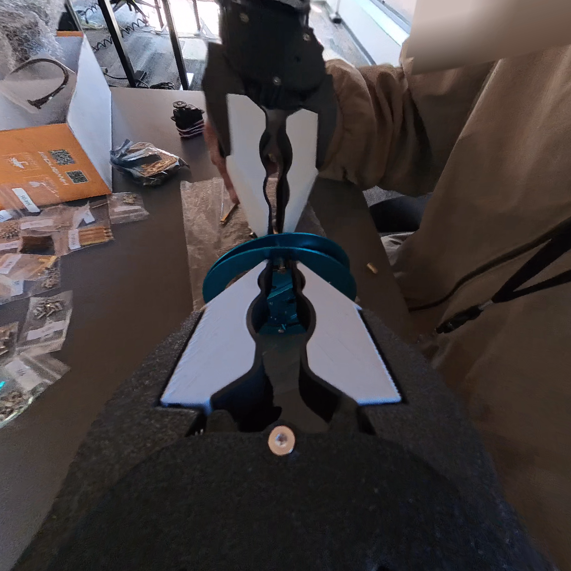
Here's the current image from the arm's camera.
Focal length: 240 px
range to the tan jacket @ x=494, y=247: 0.240 meters.
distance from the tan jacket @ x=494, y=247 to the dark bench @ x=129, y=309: 0.373 meters.
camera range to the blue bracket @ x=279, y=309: 0.192 meters.
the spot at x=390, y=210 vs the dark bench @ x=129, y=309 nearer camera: The dark bench @ x=129, y=309.
